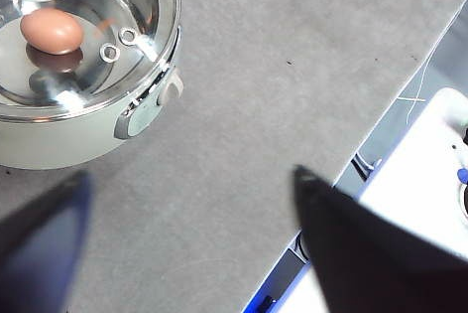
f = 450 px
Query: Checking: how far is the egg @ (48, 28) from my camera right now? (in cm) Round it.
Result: 42 cm
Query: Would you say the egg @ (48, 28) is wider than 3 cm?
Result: yes
